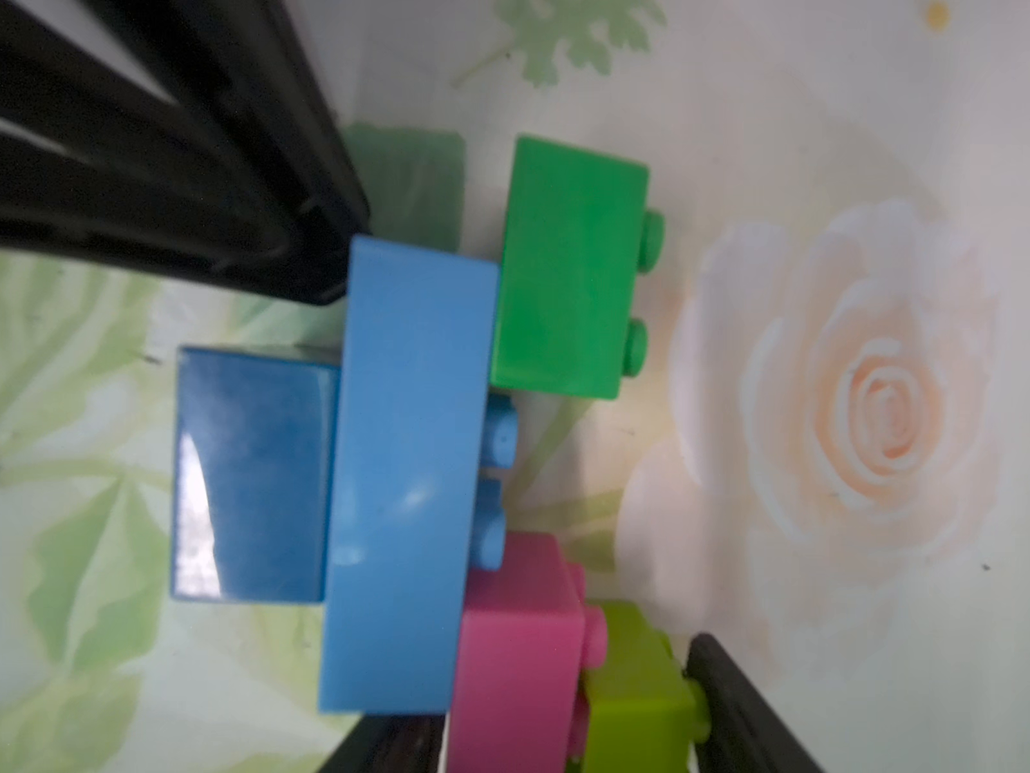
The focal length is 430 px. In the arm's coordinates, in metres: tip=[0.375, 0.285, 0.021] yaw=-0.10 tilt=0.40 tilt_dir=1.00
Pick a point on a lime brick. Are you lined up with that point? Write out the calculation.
Lime brick: pixel (636, 696)
Spot straight below the gripper: (570, 650)
Error right in the image: about 0.009 m
Error up in the image: about 0.003 m
Image right, in the arm's axes = (cos(yaw), sin(yaw)) = (cos(-0.10), sin(-0.10)) = (0.995, -0.100)
Image up, in the arm's axes = (-sin(yaw), cos(yaw)) = (0.100, 0.995)
Move = error right * image right + error up * image up = 0.009 * (0.995, -0.100) + 0.003 * (0.100, 0.995) = (0.009, 0.002) m
Target = tip + move = (0.375, 0.285) + (0.009, 0.002) = (0.384, 0.287) m
Distance to move = sqrt(0.009^2 + 0.002^2) = 0.009 m
Lined up (within 0.02 m)? 0.009 < 0.02, so yes
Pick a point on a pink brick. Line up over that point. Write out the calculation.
Pink brick: pixel (516, 661)
Spot straight below the gripper: (570, 650)
Error right in the image: about -0.012 m
Error up in the image: about 0.013 m, ignoring height (the point only appears below the landing spot because of the viewpoint)
Image right, in the arm's axes = (cos(yaw), sin(yaw)) = (cos(-0.10), sin(-0.10)) = (0.995, -0.100)
Image up, in the arm's axes = (-sin(yaw), cos(yaw)) = (0.100, 0.995)
Move = error right * image right + error up * image up = -0.012 * (0.995, -0.100) + 0.013 * (0.100, 0.995) = (-0.011, 0.014) m
Target = tip + move = (0.375, 0.285) + (-0.011, 0.014) = (0.364, 0.299) m
Distance to move = sqrt((-0.011)^2 + 0.014^2) = 0.018 m
Lined up already (within 0.02 m)? 0.018 < 0.02, so yes
